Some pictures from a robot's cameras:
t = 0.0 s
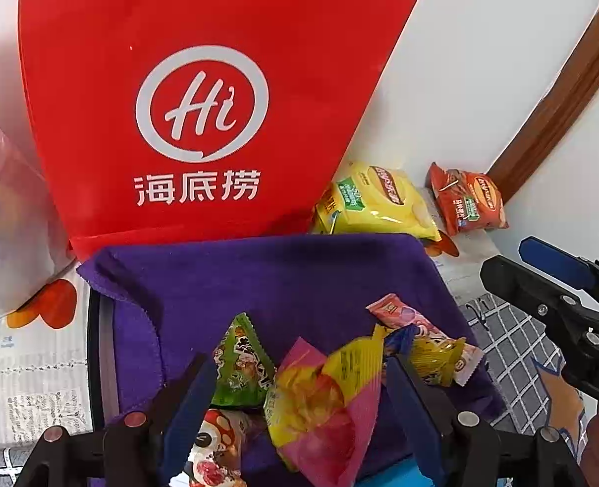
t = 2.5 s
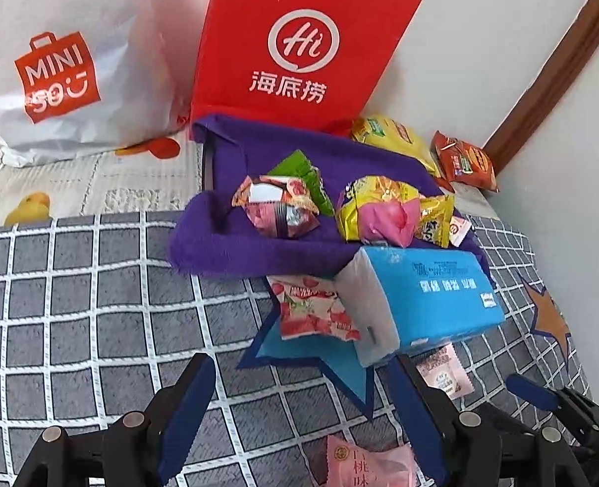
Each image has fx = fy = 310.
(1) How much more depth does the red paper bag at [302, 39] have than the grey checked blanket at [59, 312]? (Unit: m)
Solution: 0.128
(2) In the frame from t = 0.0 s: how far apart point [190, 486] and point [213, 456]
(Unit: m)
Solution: 0.023
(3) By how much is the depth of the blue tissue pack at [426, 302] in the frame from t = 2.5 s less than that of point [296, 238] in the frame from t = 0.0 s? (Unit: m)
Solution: 0.063
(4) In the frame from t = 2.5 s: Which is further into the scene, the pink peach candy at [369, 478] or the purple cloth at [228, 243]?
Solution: purple cloth
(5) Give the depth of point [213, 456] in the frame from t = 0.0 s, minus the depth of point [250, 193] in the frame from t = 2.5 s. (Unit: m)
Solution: -0.124
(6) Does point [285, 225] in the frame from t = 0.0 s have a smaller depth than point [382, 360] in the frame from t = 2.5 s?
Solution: No
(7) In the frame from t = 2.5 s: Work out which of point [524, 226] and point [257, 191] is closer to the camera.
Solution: point [257, 191]
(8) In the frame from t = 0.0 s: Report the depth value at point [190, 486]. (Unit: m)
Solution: 0.110
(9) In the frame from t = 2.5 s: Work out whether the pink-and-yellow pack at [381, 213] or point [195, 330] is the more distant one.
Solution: pink-and-yellow pack at [381, 213]
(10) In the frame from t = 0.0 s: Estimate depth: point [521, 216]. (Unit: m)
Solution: 0.511
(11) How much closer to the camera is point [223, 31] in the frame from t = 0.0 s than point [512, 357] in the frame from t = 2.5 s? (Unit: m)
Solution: 0.162
